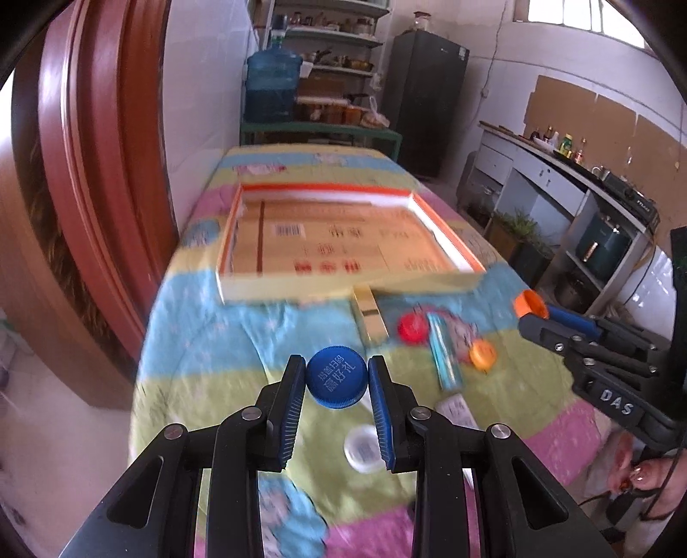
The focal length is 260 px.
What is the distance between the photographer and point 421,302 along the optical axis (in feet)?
0.912

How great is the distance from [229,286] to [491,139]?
1709 millimetres

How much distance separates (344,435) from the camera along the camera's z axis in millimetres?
169

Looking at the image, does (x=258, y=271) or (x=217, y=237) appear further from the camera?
(x=217, y=237)

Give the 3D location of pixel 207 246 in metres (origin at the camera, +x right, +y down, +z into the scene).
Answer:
(-0.165, -0.060, 0.300)

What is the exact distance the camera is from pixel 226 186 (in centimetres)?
44.3

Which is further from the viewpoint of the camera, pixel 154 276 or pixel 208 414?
pixel 154 276

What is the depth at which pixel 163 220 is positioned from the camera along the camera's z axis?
28.6cm

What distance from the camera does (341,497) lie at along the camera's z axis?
135 millimetres

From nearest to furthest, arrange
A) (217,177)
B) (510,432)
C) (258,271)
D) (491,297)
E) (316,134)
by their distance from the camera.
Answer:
(510,432)
(258,271)
(491,297)
(217,177)
(316,134)

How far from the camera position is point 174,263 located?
27.2 centimetres

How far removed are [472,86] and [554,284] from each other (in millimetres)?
1980

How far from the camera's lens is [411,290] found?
0.280m

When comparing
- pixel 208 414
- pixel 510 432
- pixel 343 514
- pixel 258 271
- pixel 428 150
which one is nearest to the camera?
pixel 510 432

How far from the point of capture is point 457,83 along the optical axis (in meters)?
1.625

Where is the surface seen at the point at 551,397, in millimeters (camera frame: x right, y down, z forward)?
(232, 113, 202)

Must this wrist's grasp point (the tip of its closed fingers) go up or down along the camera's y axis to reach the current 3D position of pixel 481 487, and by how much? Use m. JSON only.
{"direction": "down", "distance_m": 0.021}

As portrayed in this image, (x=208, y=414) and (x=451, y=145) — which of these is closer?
(x=208, y=414)

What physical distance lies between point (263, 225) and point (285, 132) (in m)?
1.774

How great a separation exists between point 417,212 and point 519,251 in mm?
1168

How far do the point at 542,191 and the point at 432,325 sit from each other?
1700 mm

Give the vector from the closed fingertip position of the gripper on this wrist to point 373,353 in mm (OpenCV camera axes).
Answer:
(30, 17, 94)

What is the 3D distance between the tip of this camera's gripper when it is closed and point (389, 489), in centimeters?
10.5

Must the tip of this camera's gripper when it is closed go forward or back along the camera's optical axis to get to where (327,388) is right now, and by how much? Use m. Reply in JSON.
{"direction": "back", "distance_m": 0.019}

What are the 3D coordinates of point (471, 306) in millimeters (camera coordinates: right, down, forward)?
(157, 15, 287)

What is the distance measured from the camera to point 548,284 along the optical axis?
3.549 feet

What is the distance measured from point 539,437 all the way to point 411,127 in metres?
2.423
